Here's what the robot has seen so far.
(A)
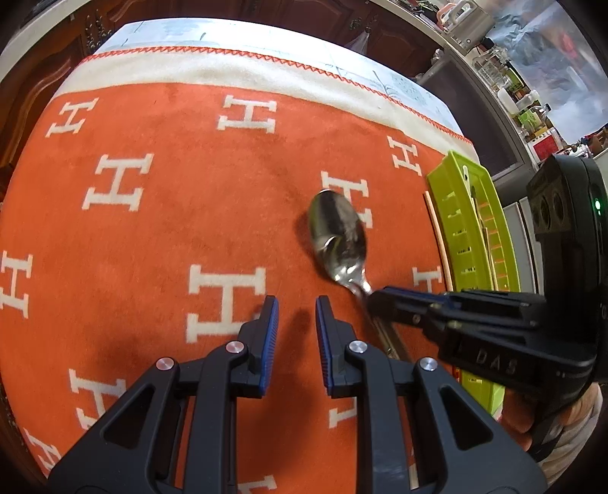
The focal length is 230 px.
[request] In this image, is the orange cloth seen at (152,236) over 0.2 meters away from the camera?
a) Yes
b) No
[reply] b
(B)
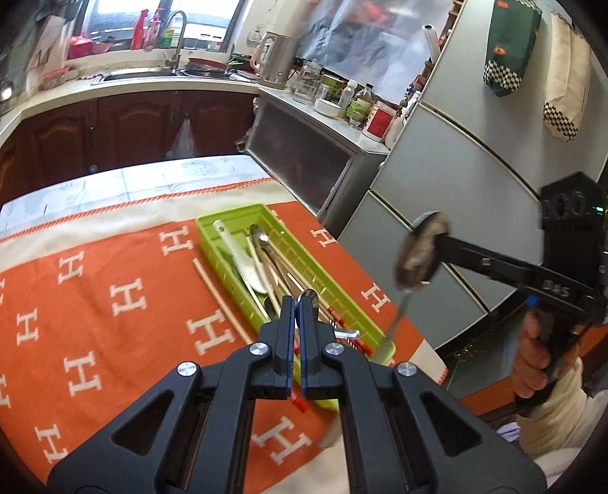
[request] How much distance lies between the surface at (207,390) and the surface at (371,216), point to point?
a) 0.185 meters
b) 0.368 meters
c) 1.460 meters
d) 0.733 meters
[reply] d
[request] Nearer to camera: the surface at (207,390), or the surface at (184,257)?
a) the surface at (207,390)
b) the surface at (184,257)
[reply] a
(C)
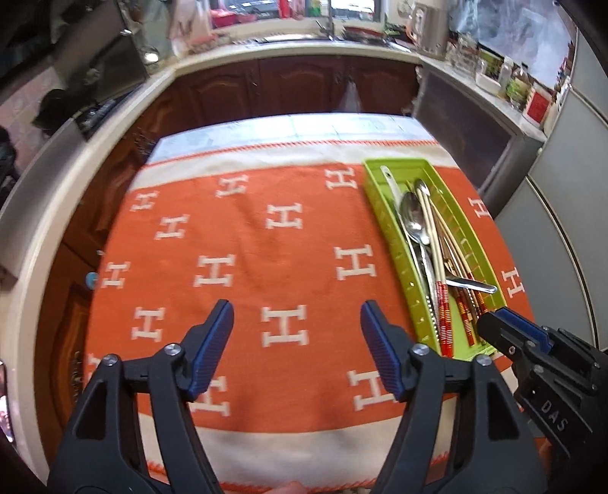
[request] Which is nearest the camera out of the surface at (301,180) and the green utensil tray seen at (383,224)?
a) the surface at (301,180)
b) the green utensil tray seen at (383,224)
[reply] b
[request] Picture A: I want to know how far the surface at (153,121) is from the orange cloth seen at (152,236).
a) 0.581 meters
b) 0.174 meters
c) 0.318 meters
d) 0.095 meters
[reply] d
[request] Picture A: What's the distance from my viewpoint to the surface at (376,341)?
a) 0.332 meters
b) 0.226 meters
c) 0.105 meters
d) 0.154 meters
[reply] d
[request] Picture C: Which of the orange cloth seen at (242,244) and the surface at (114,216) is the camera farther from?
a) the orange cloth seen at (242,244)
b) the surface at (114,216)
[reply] b
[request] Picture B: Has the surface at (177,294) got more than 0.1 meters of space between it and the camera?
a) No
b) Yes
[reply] b
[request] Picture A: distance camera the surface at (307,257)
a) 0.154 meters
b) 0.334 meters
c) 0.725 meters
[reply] a
